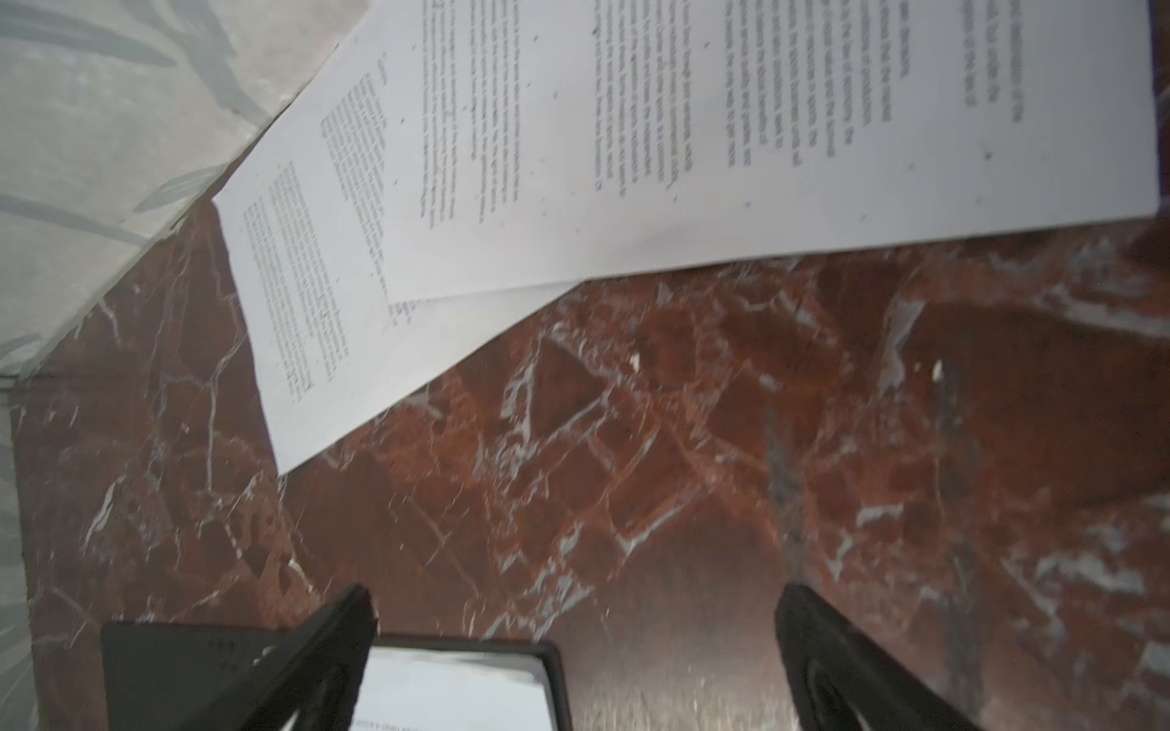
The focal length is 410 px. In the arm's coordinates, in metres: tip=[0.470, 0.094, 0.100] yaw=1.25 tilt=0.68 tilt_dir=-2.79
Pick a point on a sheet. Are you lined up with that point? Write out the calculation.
Sheet: at (546, 141)
Going straight down, the gripper lands at: (659, 505)
Error right in the image: about -0.051 m
Error up in the image: about 0.157 m
Image right, in the arm's axes = (cos(yaw), sin(yaw)) = (cos(1.25), sin(1.25)) = (0.315, 0.949)
Image up, in the arm's axes = (-sin(yaw), cos(yaw)) = (-0.949, 0.315)
Move = error right * image right + error up * image up = -0.051 * (0.315, 0.949) + 0.157 * (-0.949, 0.315) = (-0.165, 0.001) m
Goal = tip + move = (0.470, 0.094) + (-0.165, 0.001) = (0.305, 0.095) m
Distance to move = sqrt((-0.165)^2 + 0.001^2) = 0.165 m
Lined up (within 0.02 m)? 0.165 >= 0.02, so no
